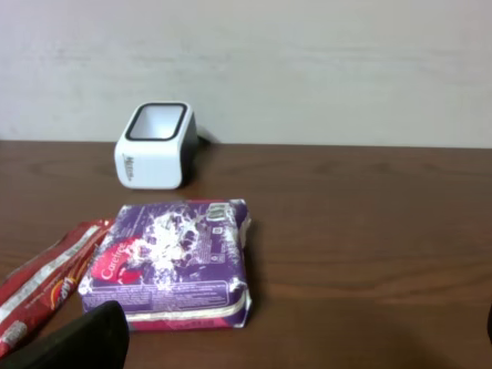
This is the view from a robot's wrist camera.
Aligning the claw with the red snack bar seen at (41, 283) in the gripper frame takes 221 millimeters to the left and 120 millimeters down.
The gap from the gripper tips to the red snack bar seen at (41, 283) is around 305 millimeters.
